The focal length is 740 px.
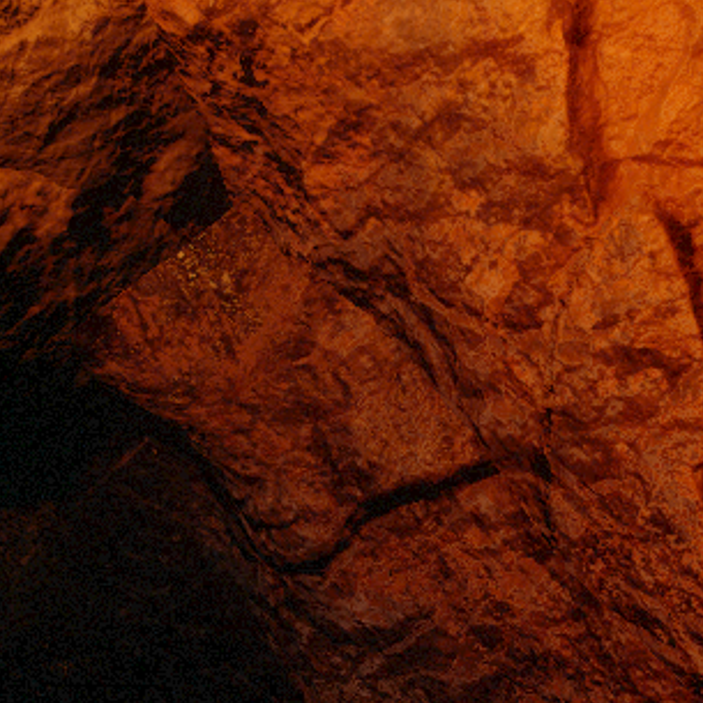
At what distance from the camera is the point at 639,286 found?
159cm

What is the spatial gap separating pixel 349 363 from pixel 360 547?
60 cm

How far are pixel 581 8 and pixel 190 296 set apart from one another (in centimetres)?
154

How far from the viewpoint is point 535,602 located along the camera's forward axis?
6.58 ft

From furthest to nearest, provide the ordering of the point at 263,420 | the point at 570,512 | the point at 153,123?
1. the point at 263,420
2. the point at 153,123
3. the point at 570,512

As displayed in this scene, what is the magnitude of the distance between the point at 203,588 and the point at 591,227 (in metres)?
2.37

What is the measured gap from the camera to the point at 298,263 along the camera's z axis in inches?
99.4

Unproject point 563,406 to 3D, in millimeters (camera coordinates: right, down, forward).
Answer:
(537, 140, 1787)

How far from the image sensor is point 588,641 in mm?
1875

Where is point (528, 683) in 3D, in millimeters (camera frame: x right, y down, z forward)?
(519, 963, 2060)

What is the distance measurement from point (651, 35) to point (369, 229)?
98 centimetres

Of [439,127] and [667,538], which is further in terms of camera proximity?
[439,127]

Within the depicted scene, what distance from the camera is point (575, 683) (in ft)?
6.38

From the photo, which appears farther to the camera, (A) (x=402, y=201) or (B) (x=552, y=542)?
(A) (x=402, y=201)

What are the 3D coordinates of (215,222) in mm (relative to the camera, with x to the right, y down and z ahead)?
(-442, -437, 2636)

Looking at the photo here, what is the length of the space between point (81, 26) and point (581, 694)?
2175mm

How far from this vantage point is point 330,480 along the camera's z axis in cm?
248

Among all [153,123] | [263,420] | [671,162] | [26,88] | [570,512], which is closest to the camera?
[671,162]

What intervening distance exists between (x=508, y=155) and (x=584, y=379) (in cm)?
58

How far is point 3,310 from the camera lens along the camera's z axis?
237 centimetres

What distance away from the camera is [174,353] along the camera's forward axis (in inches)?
101

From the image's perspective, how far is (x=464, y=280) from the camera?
6.53ft

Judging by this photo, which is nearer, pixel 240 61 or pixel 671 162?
pixel 671 162
